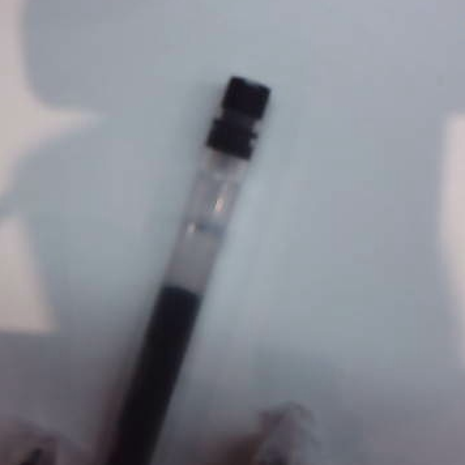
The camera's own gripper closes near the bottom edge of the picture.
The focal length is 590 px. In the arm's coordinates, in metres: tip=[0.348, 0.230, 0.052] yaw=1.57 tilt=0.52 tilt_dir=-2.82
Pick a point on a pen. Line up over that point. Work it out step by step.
Pen: pixel (182, 312)
Going straight down, the gripper lands at: (169, 444)
Error right in the image: about 0.001 m
Error up in the image: about 0.023 m
Image right, in the arm's axes = (cos(yaw), sin(yaw)) = (cos(1.57), sin(1.57)) = (0.001, 1.000)
Image up, in the arm's axes = (-sin(yaw), cos(yaw)) = (-1.000, 0.001)
Move = error right * image right + error up * image up = 0.001 * (0.001, 1.000) + 0.023 * (-1.000, 0.001) = (-0.023, 0.001) m
New position = tip + move = (0.348, 0.230) + (-0.023, 0.001) = (0.325, 0.231) m
Distance to move = sqrt((-0.023)^2 + 0.001^2) = 0.023 m
Already lined up (within 0.02 m)? 0.023 >= 0.02, so no
